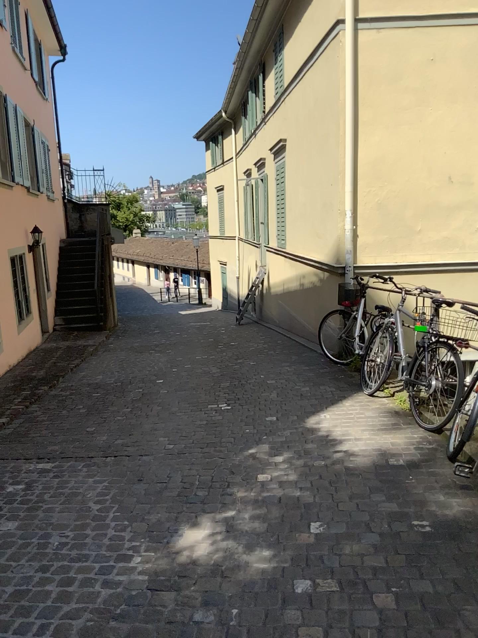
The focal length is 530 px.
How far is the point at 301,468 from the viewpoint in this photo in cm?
352

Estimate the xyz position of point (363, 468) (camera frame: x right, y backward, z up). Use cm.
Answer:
(80, -344, -98)

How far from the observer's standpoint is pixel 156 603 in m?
2.21

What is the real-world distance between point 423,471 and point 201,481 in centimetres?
141

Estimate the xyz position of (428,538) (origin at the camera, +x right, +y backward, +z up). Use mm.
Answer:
(916, -2582, -1076)

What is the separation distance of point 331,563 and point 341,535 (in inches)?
9.7

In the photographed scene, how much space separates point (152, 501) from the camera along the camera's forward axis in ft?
10.4

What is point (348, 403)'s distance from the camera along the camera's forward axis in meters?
4.98

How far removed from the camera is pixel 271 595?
2217mm

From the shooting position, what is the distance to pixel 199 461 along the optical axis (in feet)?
12.4

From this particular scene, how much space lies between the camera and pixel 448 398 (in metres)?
4.41

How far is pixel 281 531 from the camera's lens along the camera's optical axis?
8.98 feet

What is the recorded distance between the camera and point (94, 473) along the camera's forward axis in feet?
12.0

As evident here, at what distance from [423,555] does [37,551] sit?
1.88 meters

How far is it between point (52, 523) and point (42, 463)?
3.44ft

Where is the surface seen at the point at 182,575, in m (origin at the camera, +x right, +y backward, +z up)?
(-0.26, -2.39, -1.17)
